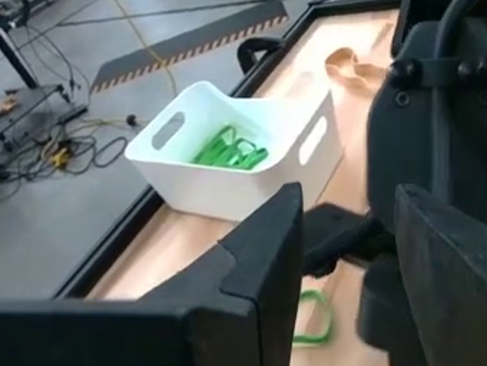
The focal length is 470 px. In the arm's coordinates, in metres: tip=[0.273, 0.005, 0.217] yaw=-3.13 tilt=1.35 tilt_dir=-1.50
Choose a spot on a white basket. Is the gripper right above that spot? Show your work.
White basket: at (280, 116)
Going straight down, the gripper lands: below the picture
Offset right in the picture ≈ -0.092 m
Offset up in the picture ≈ 0.357 m
Picture right, in the arm's axes = (cos(yaw), sin(yaw)) = (cos(-3.13), sin(-3.13)) = (-1.000, -0.012)
Picture up, in the arm's axes = (-sin(yaw), cos(yaw)) = (0.012, -1.000)
Move = offset right * picture right + offset up * picture up = -0.092 * (-1.000, -0.012) + 0.357 * (0.012, -1.000) = (0.096, -0.356) m
Target = tip + move = (0.273, 0.005) + (0.096, -0.356) = (0.369, -0.351) m
Distance to move = sqrt(0.096^2 + (-0.356)^2) = 0.369 m
Lined up (within 0.02 m)? 0.369 >= 0.02, so no
